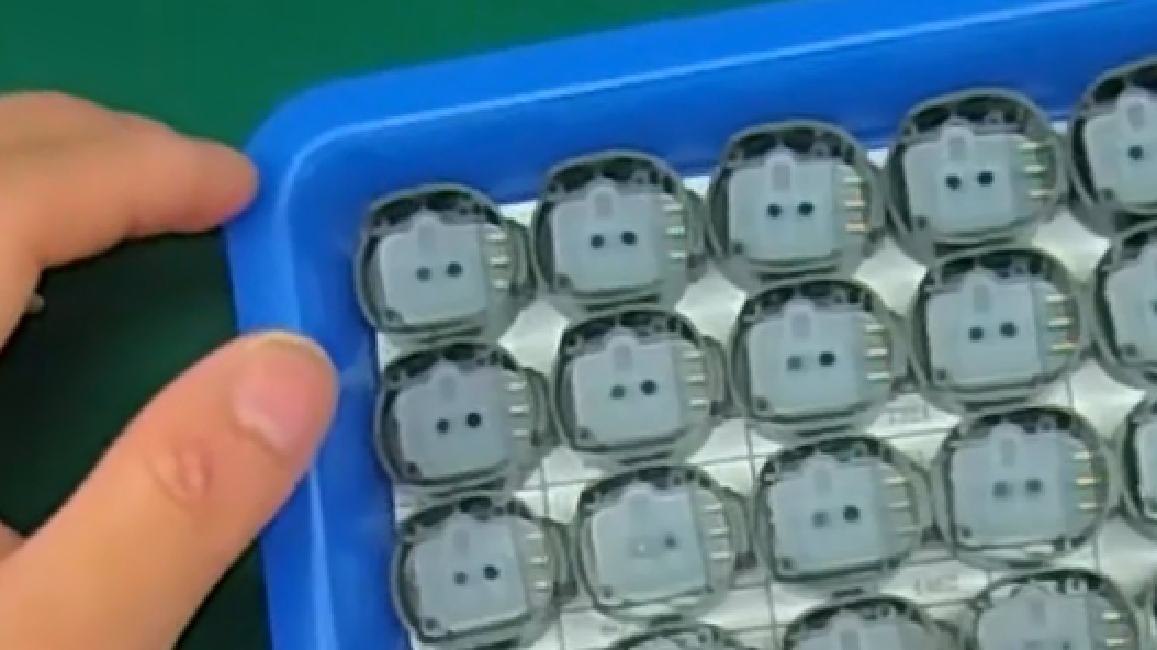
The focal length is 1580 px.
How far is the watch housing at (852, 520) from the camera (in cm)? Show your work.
Edge pixels: (756, 510), (927, 510)
True span ≈ 2.8 cm
Span in the image = 927 - 756 = 171 px
Distance from the camera = focal length × true span / span in the image = 1580 × 2.8 / 171 = 25.9 cm
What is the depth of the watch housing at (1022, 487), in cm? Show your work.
Edge pixels: (938, 486), (1110, 486)
True span ≈ 2.7 cm
Span in the image = 1110 - 938 = 172 px
Distance from the camera = focal length × true span / span in the image = 1580 × 2.7 / 172 = 24.8 cm
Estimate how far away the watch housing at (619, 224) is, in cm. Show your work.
Edge pixels: (533, 233), (702, 233)
True span ≈ 2.8 cm
Span in the image = 702 - 533 = 169 px
Distance from the camera = focal length × true span / span in the image = 1580 × 2.8 / 169 = 26.2 cm
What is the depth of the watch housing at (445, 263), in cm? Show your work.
Edge pixels: (358, 263), (529, 263)
True span ≈ 2.9 cm
Span in the image = 529 - 358 = 171 px
Distance from the camera = focal length × true span / span in the image = 1580 × 2.9 / 171 = 26.8 cm
